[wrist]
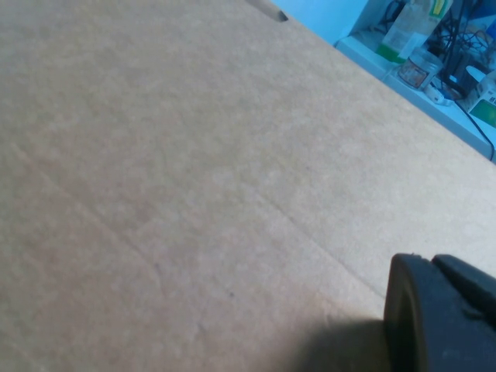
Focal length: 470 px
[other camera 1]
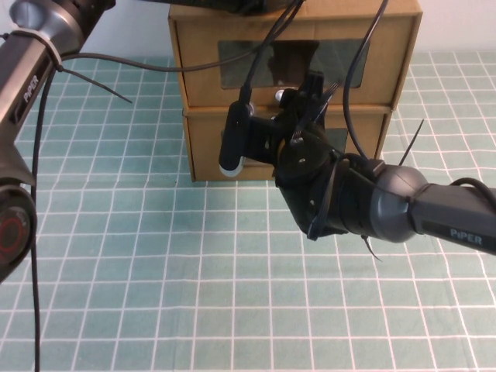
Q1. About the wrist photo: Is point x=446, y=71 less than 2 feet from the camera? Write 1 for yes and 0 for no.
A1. 0

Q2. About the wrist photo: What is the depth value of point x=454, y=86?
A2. 4.4 feet

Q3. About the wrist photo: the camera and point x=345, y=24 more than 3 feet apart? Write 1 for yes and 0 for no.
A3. 1

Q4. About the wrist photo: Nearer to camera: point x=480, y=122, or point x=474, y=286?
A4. point x=474, y=286

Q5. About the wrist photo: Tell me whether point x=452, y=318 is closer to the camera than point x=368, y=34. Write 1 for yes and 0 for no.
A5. 1

